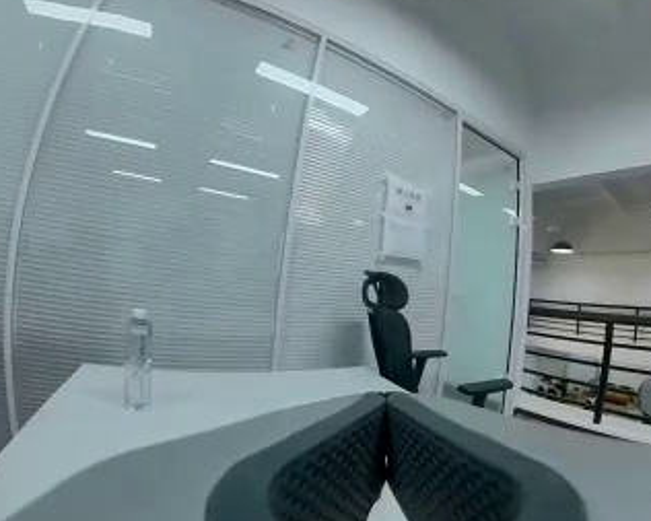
Can you tell how far point <499, 29> is from the camera? Roughly is fine. Tell me briefly.
=> Roughly 2.1 m.
I want the depth gap: how far behind point <481, 365> is point <573, 219>? Roughly is fine. Answer in a sentence.
=> Point <573, 219> is 2.6 m farther back.
How far does the camera sit from point <584, 64>? Roughly is fine. Tell me briefly.
=> Somewhere near 1.9 m.
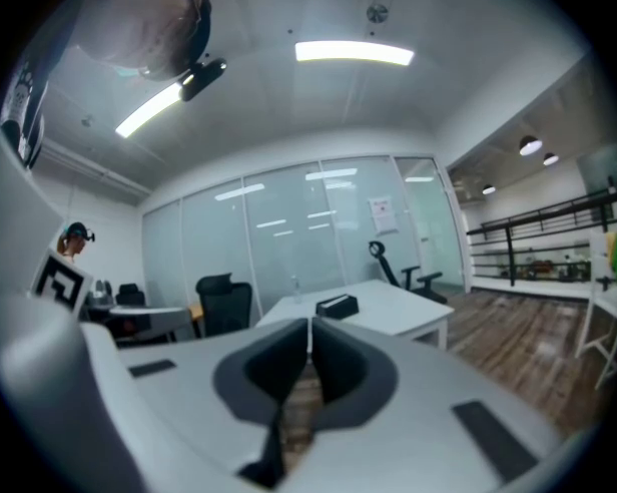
Can you tell how far the table at <386, 308> is from the camera? Roughly is fine. Tell me briefly.
=> Roughly 0.7 m.
How far does the camera sit from the holder at <336, 306>? Roughly is fine. Tell me briefly.
=> Somewhere near 0.8 m.
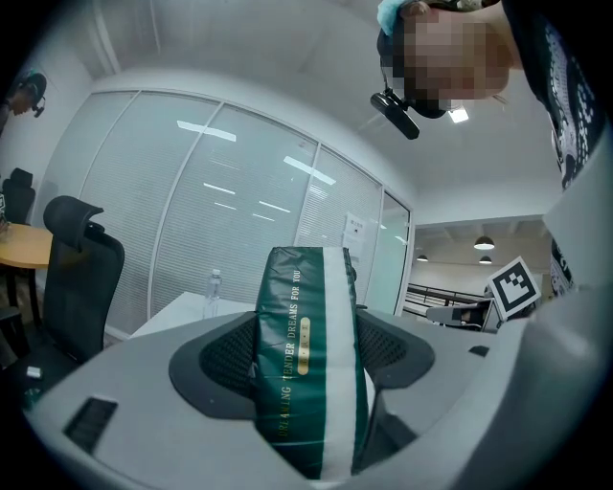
Can you tell how far point <344, 151> is from the camera? Roughly is fine. Tell me briefly.
=> Roughly 1.6 m.
How far does the camera sit from point <268, 150>? Roughly is fine. Tell me briefly.
=> Somewhere near 1.2 m.
